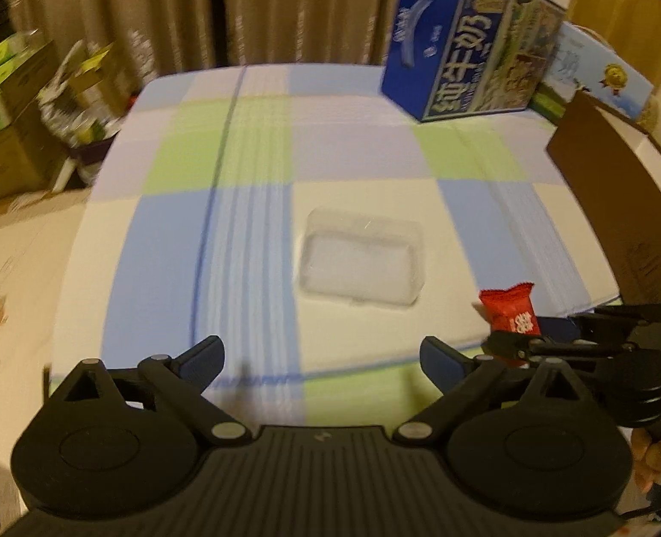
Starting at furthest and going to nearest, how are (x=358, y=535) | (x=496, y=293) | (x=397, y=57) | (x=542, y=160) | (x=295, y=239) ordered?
(x=542, y=160) → (x=397, y=57) → (x=295, y=239) → (x=496, y=293) → (x=358, y=535)

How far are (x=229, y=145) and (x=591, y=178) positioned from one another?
1.461 feet

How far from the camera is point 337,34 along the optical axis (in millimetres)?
1102

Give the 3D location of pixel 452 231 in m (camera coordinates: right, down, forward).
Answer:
(0.110, -0.033, 0.273)

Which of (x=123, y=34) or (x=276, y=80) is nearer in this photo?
(x=276, y=80)

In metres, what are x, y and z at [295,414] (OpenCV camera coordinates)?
(-0.022, 0.090, 0.182)

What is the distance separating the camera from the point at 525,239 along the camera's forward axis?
28.0cm

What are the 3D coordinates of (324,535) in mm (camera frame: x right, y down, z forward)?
(-1, 40, 35)

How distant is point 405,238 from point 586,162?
0.300 m

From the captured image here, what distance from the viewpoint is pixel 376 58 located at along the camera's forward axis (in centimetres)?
121.4

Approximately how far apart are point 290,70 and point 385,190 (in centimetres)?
28.3

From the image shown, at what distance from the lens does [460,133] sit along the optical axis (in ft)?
1.201

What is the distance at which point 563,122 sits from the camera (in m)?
0.330

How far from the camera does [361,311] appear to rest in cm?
22.4

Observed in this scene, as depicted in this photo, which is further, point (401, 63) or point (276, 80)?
point (276, 80)

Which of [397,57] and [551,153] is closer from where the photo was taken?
[397,57]

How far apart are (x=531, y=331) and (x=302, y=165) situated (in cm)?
24.7

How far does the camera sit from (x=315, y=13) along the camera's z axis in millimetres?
991

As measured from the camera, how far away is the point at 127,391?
8.0 centimetres

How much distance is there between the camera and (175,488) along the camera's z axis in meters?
0.041

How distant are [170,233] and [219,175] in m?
0.077

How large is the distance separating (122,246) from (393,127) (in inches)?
12.52

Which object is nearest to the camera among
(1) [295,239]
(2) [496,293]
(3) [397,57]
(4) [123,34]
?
(2) [496,293]
